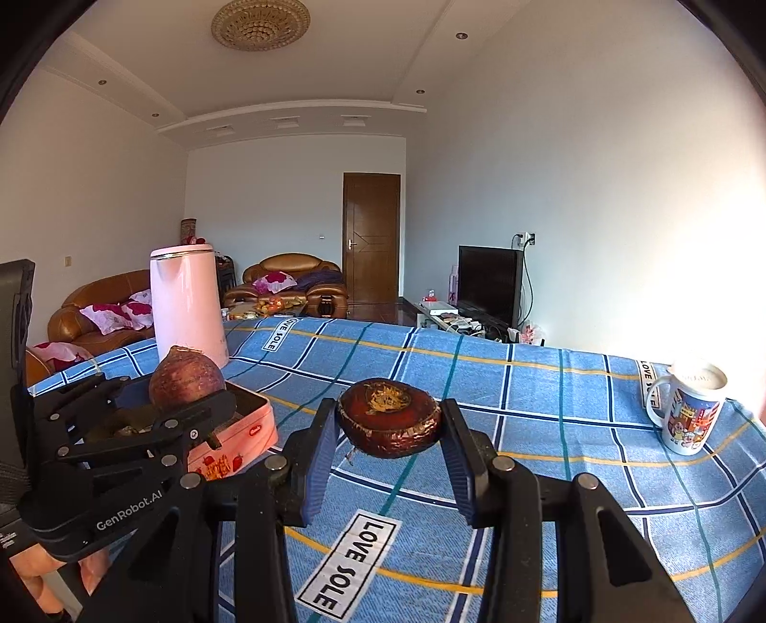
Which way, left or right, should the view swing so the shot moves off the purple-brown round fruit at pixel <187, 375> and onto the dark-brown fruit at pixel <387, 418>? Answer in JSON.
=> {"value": "right"}
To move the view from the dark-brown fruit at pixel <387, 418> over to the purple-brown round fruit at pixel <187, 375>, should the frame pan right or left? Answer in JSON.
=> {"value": "left"}
